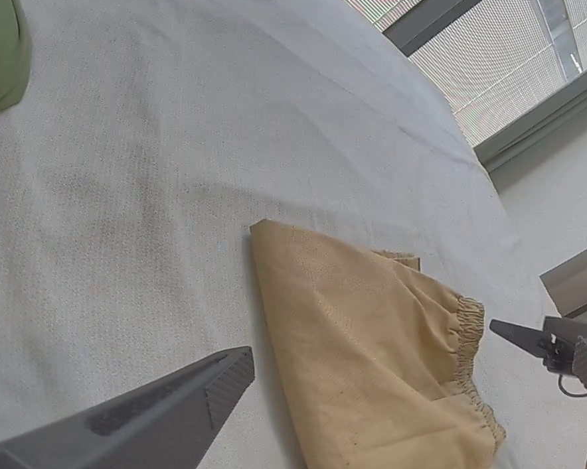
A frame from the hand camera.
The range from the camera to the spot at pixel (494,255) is 68 centimetres.
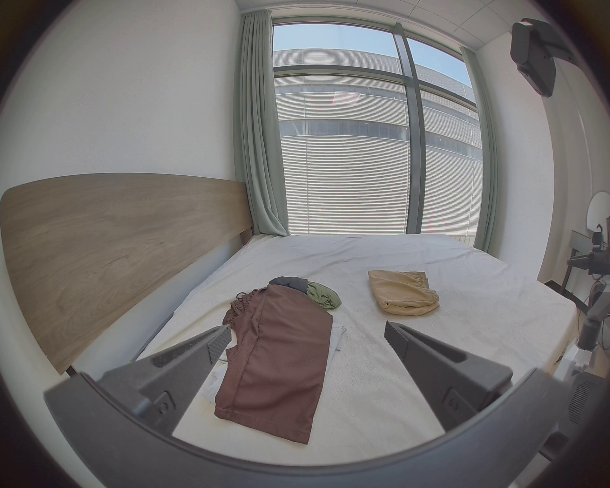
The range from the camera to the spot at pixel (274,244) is 117 centimetres.
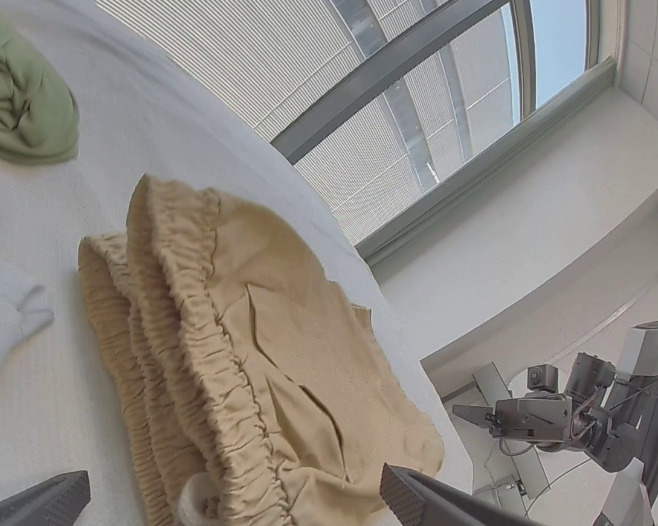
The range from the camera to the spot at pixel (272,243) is 18 centimetres.
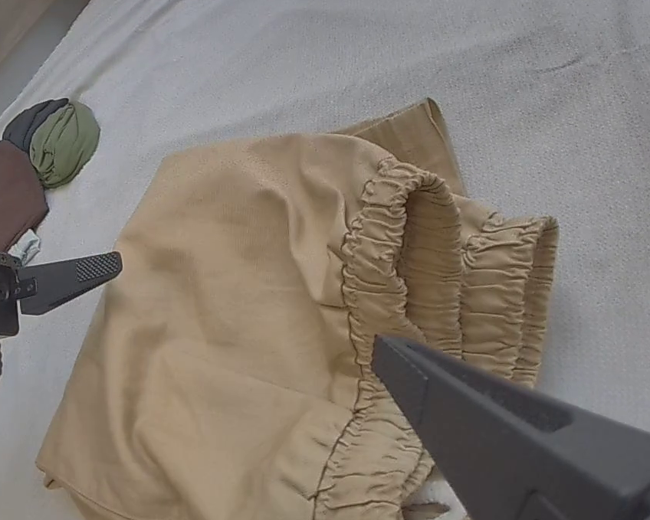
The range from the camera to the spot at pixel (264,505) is 16 centimetres.
